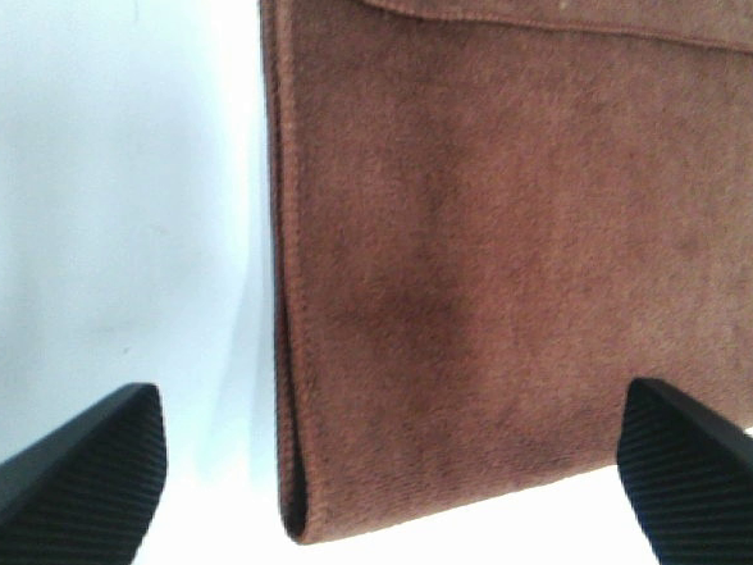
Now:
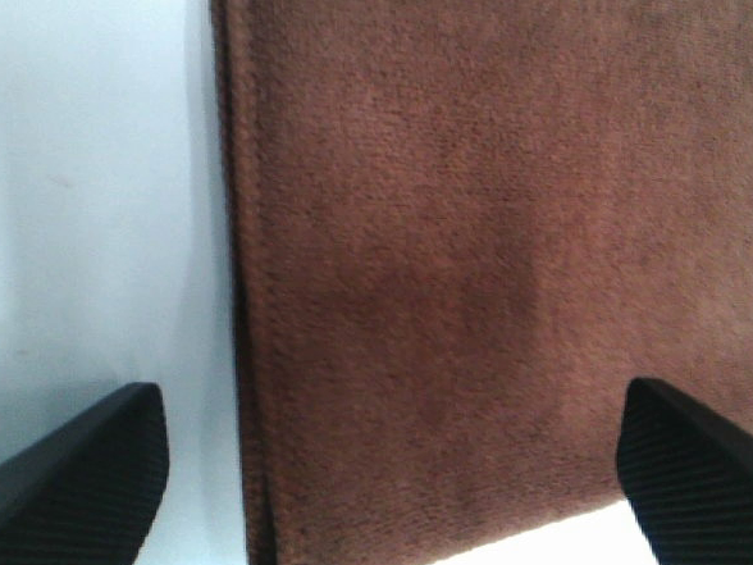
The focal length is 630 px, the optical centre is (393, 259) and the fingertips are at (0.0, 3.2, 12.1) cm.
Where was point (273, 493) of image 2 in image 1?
[305, 455]
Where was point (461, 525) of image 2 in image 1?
[441, 489]
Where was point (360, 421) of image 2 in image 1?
[366, 407]
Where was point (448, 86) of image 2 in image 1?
[437, 159]
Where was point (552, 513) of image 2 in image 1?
[512, 484]
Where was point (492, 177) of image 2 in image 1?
[469, 226]
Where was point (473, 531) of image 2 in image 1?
[450, 494]
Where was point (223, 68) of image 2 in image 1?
[275, 148]
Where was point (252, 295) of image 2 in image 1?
[292, 312]
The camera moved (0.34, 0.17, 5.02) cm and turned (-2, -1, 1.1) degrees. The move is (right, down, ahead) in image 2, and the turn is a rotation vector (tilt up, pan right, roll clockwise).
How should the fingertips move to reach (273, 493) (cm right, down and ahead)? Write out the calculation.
Match in image 1: (305, 455)
Lens distortion: small
Without the rotation = (305, 455) rotated by (2, 1, -1.1) degrees = (321, 432)
Parallax in y = 432 − 493 = -61 px
Pixels from centre = 432 − 259 = 173 px
Depth = (focal length × move down − pixels from centre × move ahead) ÷ parallax = (630 × 0.17 − 173 × 5.02) ÷ (-61) = (107.1 − 868.46) ÷ (-61) = -761.36 ÷ (-61) = 12.5 cm
Right of the camera = (x − centre x) × depth ÷ focal length = (273 − 393) × 12.5 ÷ 630 = -2.4 cm
Down from the camera = (y − centre y) × depth ÷ focal length = (493 − 259) × 12.5 ÷ 630 = 4.6 cm
From the fingertips = (right, down, depth) − fingertips = (-2.4, 4.6, 12.5) − (0.0, 3.2, 12.1) = (-2.4, 1.4, 0.4) cm
Between the fingers? maybe
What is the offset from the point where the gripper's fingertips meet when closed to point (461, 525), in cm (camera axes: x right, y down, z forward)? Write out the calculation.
Match in image 1: (441, 489)
Lens distortion: small
Without the rotation = (441, 489) rotated by (2, 1, -1.1) degrees = (456, 464)
Parallax in y = 464 − 525 = -61 px
Pixels from centre = 464 − 259 = 205 px
Depth = (focal length × move down − pixels from centre × move ahead) ÷ parallax = (630 × 0.17 − 205 × 5.02) ÷ (-61) = (107.1 − 1029.1) ÷ (-61) = -922 ÷ (-61) = 15.1 cm
Right of the camera = (x − centre x) × depth ÷ focal length = (461 − 393) × 15.1 ÷ 630 = 1.6 cm
Down from the camera = (y − centre y) × depth ÷ focal length = (525 − 259) × 15.1 ÷ 630 = 6.4 cm
From the fingertips = (right, down, depth) − fingertips = (1.6, 6.4, 15.1) − (0.0, 3.2, 12.1) = (1.6, 3.2, 3.0) cm
Between the fingers? no
